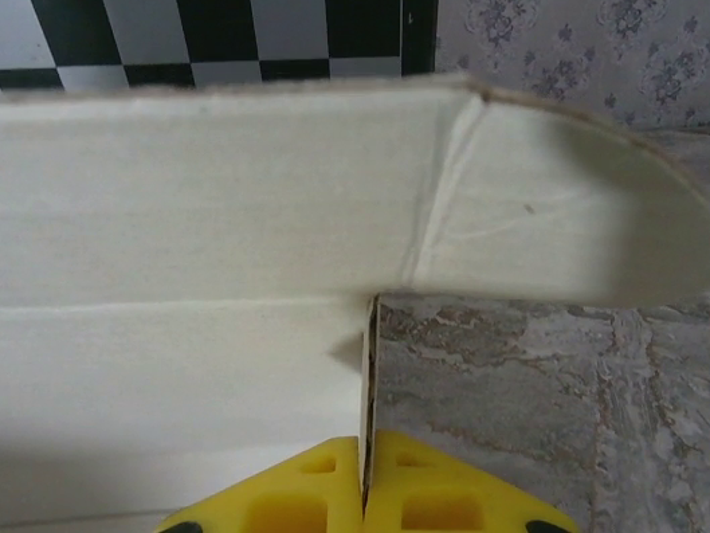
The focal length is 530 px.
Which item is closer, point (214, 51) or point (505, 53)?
point (214, 51)

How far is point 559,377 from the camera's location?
26.4 cm

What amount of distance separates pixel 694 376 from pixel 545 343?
0.07 metres

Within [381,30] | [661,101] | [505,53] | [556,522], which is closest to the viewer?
[556,522]

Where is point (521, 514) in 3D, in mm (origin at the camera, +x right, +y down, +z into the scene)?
(21, 31, 64)

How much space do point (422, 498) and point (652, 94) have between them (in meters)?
0.54

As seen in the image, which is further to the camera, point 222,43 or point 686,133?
point 686,133

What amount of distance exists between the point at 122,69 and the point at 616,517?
1.098 feet

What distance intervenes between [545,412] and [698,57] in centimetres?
41.7

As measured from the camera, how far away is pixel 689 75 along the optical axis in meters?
0.49

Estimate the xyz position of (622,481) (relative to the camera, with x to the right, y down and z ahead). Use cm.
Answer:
(11.3, 9.1, 22.0)

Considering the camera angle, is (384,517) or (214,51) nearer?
(384,517)

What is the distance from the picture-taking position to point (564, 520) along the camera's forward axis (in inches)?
2.51

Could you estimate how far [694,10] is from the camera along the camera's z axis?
452 mm

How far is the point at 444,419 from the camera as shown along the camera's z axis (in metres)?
0.25

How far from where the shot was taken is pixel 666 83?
0.49m

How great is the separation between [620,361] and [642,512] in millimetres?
82

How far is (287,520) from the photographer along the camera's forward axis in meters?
0.07

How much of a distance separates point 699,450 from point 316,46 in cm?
27.5

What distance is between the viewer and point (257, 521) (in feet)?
0.23

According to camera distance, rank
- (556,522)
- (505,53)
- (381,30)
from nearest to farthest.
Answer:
(556,522) < (381,30) < (505,53)

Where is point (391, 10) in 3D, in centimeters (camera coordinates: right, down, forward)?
(1.9, -13.6, 27.6)

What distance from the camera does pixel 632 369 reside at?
266mm
